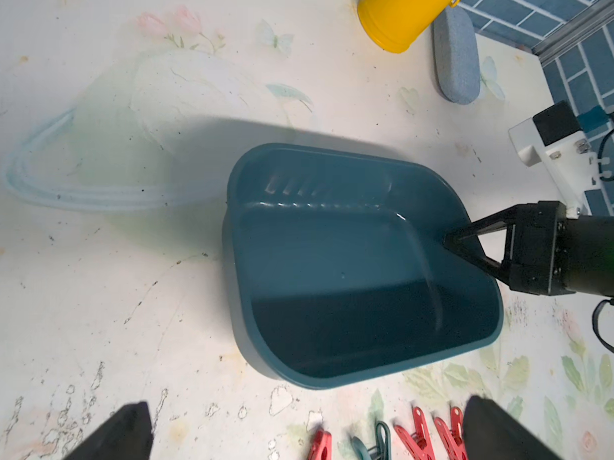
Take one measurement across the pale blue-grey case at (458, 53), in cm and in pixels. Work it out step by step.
Physical span ≈ 6.6 cm
Edge pixels: (433, 56), (478, 51)
Span in pixels = sqrt((478 - 433)^2 + (56 - 51)^2) = 45 px
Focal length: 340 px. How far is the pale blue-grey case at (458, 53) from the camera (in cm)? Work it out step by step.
Distance = focal length * physical span / span in pixels = 340 * 6.6 / 45 = 49.9 cm
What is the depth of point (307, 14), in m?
0.407
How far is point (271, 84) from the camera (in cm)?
35.6
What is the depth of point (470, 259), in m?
0.297
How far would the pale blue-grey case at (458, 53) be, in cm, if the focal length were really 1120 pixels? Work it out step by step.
Distance = focal length * physical span / span in pixels = 1120 * 6.6 / 45 = 164.3 cm
